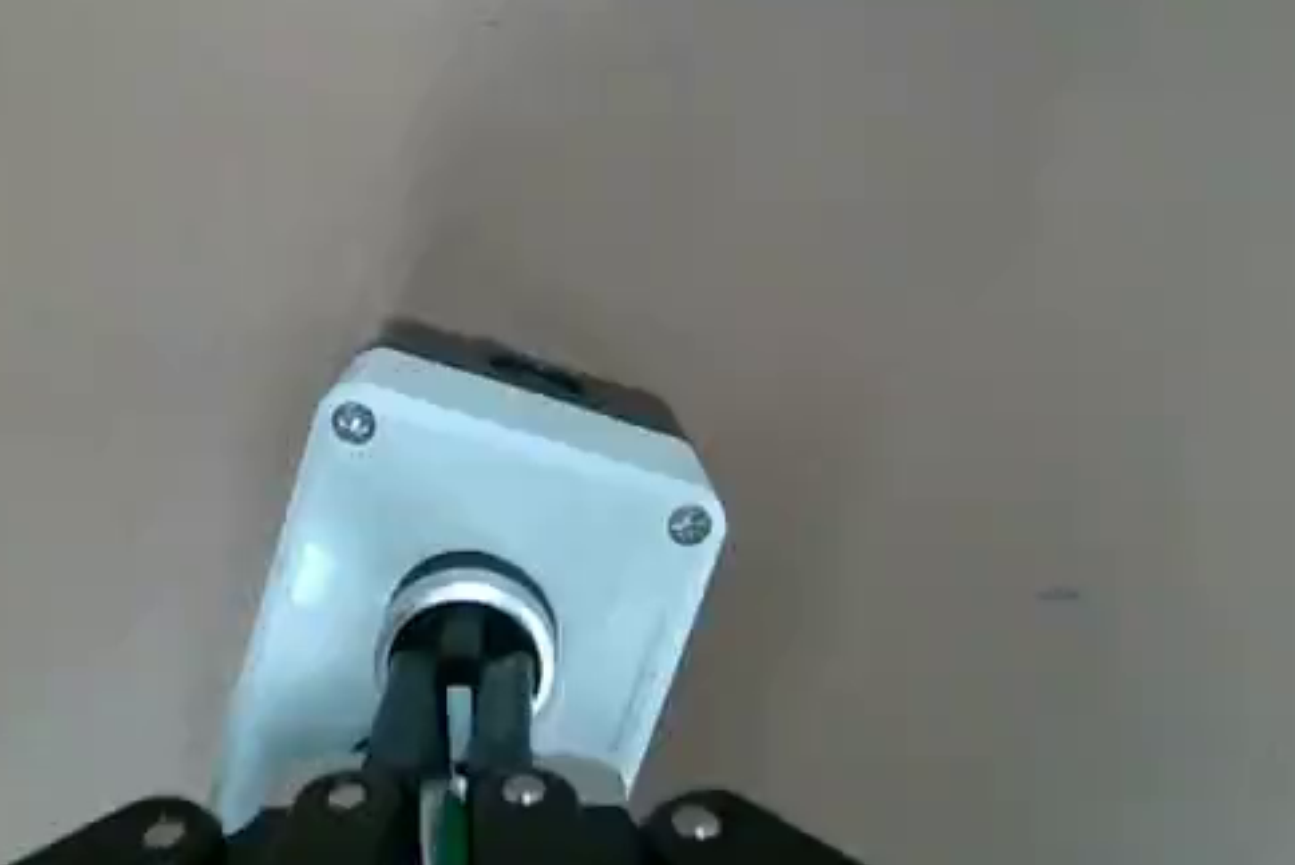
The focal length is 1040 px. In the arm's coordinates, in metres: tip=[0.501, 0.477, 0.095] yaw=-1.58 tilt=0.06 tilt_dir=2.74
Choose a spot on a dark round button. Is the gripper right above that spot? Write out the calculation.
Dark round button: pixel (464, 617)
Where the gripper would land: (497, 510)
Error right in the image ≈ -0.001 m
Error up in the image ≈ 0.011 m (measured in the arm's xy plane; from this camera angle, the point appears below the landing spot)
Image right, in the arm's axes = (cos(yaw), sin(yaw)) = (cos(-1.58), sin(-1.58)) = (-0.009, -1.000)
Image up, in the arm's axes = (-sin(yaw), cos(yaw)) = (1.000, -0.009)
Move = error right × image right + error up × image up = -0.001 × (-0.009, -1.000) + 0.011 × (1.000, -0.009) = (0.011, 0.001) m
Target = tip + move = (0.501, 0.477) + (0.011, 0.001) = (0.512, 0.478) m
Distance to move = √(0.011² + 0.001²) = 0.011 m
Lined up (within 0.02 m)? 0.011 < 0.02, so yes
